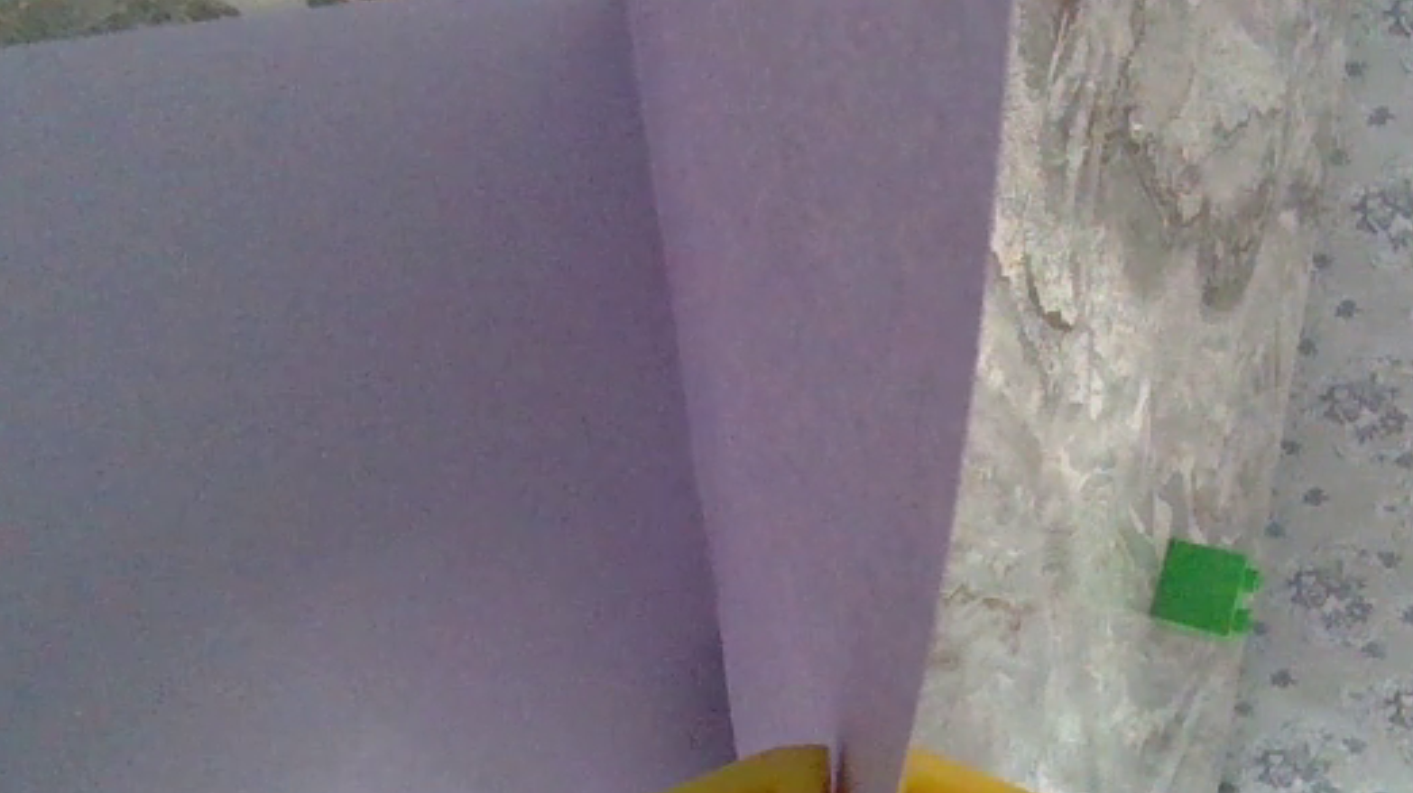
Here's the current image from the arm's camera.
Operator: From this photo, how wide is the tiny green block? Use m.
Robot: 0.032m
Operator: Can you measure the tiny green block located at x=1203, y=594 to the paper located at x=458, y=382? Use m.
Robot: 0.343m
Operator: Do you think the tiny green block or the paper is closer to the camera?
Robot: The paper
